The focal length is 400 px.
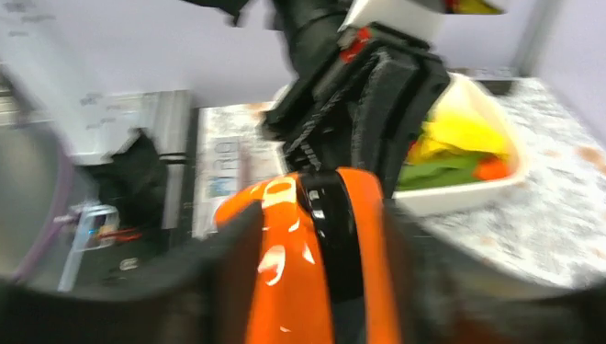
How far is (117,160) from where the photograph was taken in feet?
1.552

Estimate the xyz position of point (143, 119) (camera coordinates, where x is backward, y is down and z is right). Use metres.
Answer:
(-0.754, -0.099, -0.297)

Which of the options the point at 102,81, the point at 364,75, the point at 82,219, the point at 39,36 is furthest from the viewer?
the point at 102,81

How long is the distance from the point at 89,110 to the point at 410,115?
1.211 ft

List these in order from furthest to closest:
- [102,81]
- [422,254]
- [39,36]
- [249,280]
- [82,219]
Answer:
[102,81]
[82,219]
[39,36]
[249,280]
[422,254]

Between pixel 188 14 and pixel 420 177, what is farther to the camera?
pixel 188 14

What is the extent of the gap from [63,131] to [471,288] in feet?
1.568

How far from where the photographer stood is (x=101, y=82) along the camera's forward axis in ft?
2.607

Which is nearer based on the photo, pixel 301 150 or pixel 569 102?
pixel 301 150

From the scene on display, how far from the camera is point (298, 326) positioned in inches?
4.87

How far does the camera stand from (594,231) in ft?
1.809

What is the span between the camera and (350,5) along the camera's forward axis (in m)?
0.244

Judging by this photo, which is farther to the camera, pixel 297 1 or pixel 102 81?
pixel 102 81

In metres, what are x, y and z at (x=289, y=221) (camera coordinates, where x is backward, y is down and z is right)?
(-0.133, 0.016, -0.004)

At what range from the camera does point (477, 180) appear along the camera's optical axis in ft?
1.772

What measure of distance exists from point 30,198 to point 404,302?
0.702 meters

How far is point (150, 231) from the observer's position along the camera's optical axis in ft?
1.886

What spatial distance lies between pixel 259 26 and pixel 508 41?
0.524 metres

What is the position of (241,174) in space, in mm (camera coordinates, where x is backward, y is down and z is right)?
(-618, 3, -94)

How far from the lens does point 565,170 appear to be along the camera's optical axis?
24.91 inches

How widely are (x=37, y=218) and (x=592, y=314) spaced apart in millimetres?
719

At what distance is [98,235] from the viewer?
57.7 centimetres

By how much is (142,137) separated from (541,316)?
52.3 cm
